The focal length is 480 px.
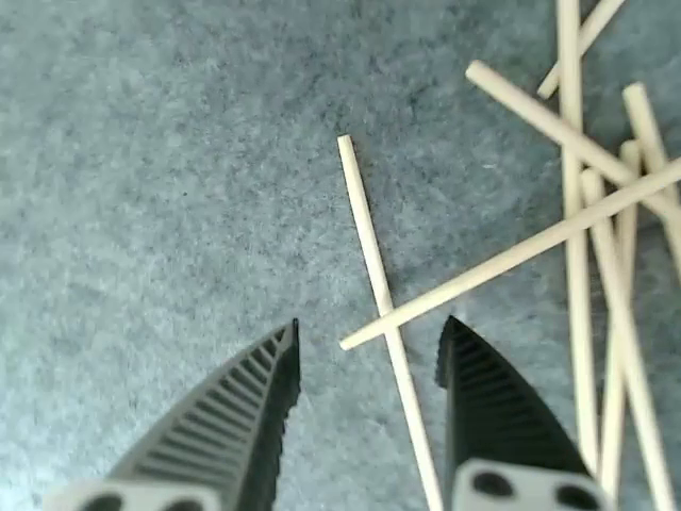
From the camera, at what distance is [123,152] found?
0.184 metres

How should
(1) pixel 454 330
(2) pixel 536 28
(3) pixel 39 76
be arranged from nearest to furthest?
(1) pixel 454 330
(2) pixel 536 28
(3) pixel 39 76

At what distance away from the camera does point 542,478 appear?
0.246 ft

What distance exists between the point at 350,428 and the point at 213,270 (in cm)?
8.5

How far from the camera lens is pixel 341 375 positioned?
0.192 m

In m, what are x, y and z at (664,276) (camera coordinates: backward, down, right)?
(-0.163, 0.007, 0.110)

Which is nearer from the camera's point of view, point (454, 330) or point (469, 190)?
point (454, 330)

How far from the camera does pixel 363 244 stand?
0.579 ft

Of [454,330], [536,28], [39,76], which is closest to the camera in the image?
[454,330]

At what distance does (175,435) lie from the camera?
0.088 metres

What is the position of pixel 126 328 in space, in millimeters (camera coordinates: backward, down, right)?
(-203, 30, -89)

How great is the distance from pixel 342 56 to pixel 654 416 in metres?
0.171

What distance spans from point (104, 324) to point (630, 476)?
218mm

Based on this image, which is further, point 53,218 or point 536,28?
point 53,218

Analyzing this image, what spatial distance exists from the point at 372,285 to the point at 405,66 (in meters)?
0.077

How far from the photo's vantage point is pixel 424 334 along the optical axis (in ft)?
0.596

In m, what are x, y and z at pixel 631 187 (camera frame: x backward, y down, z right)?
(-0.156, -0.022, 0.095)

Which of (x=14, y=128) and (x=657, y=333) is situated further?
(x=14, y=128)

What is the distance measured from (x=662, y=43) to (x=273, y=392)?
154 millimetres

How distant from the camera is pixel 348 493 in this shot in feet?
0.675

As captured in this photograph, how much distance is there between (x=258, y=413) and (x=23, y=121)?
0.546 feet

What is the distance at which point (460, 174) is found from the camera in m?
0.166

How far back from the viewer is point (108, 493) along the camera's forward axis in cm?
7.3
